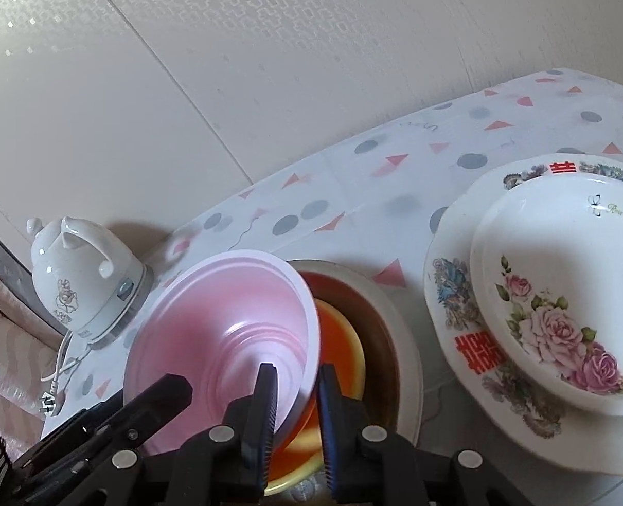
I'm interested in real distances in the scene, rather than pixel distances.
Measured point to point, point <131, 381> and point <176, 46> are 15.6 inches apart.
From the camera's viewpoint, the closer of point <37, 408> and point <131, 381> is point <131, 381>.
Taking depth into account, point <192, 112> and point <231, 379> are 14.2 inches apart.
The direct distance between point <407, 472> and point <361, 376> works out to 2.7 inches.
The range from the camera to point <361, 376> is 4.9 inches.
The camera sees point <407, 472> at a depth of 2.2 inches.
